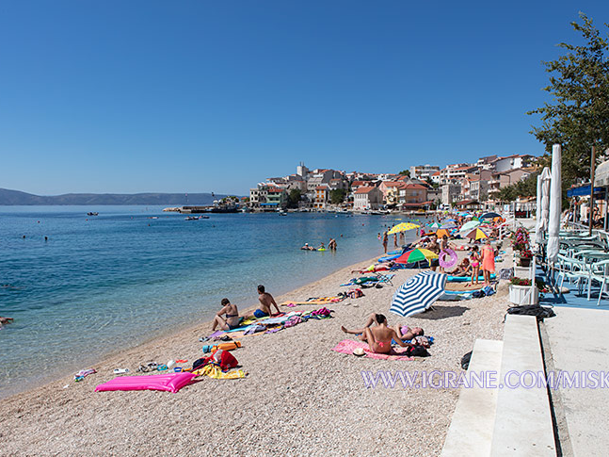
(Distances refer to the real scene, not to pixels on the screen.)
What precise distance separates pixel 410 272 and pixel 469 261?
111 inches

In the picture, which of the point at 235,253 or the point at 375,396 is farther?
the point at 235,253

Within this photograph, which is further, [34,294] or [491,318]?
[34,294]

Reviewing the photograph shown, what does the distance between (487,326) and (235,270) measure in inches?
719

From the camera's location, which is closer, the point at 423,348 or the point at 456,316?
the point at 423,348

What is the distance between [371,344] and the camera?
23.6 feet

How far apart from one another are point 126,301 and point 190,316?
4.11 meters

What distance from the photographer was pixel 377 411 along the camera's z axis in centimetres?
487

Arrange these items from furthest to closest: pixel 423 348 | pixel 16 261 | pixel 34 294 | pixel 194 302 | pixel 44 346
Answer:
pixel 16 261 > pixel 34 294 > pixel 194 302 > pixel 44 346 > pixel 423 348

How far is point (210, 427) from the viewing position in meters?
5.10

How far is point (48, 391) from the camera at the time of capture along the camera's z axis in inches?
313

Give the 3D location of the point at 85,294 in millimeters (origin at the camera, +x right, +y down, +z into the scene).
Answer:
(-9709, 2925, 18423)

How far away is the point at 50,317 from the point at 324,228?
54.8 metres

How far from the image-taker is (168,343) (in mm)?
10612

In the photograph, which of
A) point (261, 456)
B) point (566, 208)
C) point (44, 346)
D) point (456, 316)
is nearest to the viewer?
point (261, 456)

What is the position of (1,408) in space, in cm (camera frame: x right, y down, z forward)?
(-533, 317, 736)

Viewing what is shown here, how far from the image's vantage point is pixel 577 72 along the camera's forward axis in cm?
1125

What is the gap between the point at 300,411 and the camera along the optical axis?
5233 mm

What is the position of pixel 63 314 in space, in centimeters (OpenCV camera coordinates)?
(-848, 302, 1466)

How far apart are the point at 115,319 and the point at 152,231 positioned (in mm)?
56444

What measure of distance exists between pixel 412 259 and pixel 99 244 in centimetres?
3884

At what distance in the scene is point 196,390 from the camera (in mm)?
6489

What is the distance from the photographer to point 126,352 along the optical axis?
10.3 meters
